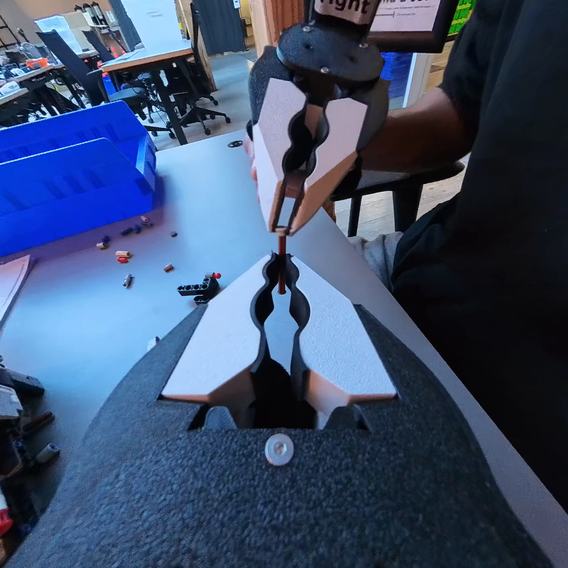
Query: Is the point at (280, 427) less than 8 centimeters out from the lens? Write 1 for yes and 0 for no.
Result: 0
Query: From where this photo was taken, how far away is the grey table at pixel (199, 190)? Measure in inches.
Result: 14.8 inches, roughly.
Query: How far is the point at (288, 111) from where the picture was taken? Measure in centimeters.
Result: 14.2 centimeters from the camera.
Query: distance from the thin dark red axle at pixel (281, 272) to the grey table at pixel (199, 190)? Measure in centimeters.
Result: That's roughly 31.8 centimeters.
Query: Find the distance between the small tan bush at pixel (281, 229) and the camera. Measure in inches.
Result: It's roughly 5.0 inches from the lens.
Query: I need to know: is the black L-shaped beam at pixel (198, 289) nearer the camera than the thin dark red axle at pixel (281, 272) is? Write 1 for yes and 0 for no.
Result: 0
